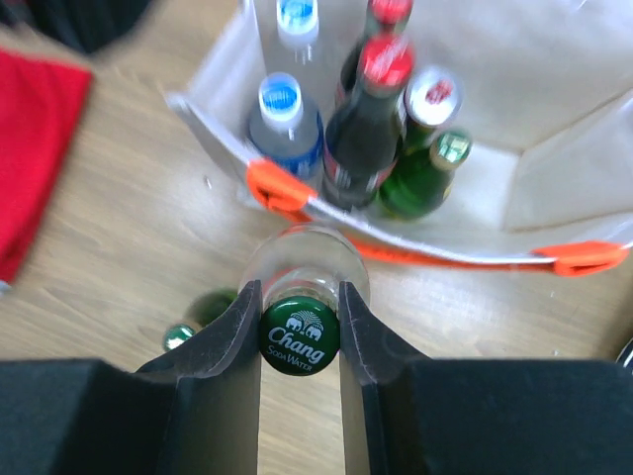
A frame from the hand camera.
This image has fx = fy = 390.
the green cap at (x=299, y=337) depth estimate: 4.9 in
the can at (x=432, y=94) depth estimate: 13.6 in
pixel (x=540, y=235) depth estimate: 14.5 in
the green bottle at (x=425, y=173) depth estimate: 13.0 in
